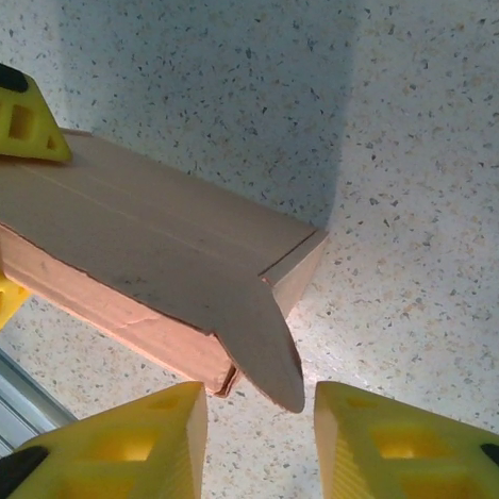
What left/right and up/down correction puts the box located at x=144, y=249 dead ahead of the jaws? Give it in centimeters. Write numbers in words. Left by three centimetres / up by two centimetres.
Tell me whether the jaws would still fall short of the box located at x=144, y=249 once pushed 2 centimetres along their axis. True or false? True.
